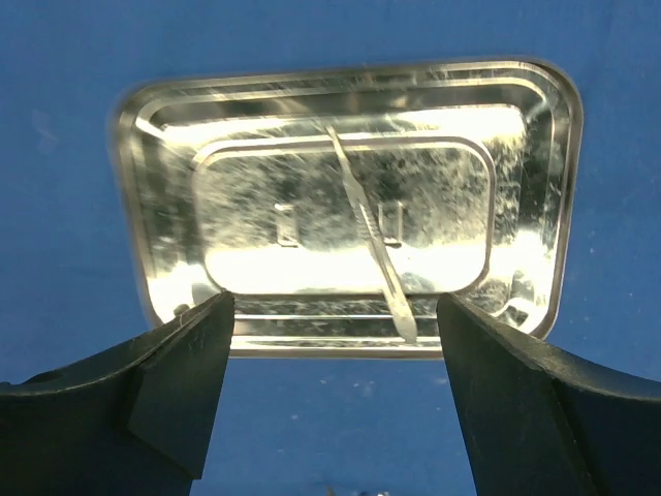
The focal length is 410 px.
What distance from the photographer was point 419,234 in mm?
232

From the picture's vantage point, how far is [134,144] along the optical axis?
0.750 ft

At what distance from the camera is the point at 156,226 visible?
24.5 centimetres

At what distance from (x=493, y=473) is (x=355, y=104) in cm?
17.7

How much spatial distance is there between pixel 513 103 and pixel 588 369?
0.539ft

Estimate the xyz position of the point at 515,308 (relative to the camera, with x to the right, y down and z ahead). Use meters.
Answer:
(0.105, 0.032, 0.239)

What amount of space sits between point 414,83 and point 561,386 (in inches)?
6.93

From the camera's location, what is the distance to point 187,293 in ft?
0.847

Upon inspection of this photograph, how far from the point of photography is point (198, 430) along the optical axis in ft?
0.364

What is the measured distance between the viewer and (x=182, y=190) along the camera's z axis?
0.777 feet

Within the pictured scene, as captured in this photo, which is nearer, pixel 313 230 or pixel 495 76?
pixel 495 76

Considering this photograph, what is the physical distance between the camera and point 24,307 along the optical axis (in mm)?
274

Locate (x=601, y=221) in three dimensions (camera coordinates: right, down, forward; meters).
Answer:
(0.143, -0.018, 0.218)

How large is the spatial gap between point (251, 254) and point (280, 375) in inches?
3.34

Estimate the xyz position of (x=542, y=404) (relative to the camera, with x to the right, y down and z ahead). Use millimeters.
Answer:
(37, 27, 73)

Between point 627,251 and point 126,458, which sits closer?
point 126,458

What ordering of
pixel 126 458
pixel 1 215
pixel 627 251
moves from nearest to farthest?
pixel 126 458, pixel 627 251, pixel 1 215

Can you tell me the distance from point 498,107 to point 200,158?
163mm

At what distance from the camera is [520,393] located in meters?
0.082

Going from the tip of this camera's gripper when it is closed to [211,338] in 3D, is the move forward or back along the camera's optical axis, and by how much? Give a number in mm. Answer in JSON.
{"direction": "back", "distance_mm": 28}

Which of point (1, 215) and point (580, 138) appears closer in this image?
point (580, 138)

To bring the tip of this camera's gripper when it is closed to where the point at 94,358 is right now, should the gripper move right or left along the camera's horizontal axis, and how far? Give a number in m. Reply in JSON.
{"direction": "left", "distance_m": 0.052}

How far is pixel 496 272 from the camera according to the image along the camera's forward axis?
0.235 metres

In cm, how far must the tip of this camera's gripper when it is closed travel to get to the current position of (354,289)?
9.8

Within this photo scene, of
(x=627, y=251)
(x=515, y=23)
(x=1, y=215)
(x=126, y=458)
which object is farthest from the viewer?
(x=1, y=215)

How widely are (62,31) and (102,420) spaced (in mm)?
235

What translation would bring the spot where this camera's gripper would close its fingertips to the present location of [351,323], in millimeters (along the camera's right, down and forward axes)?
(9, 25, 104)
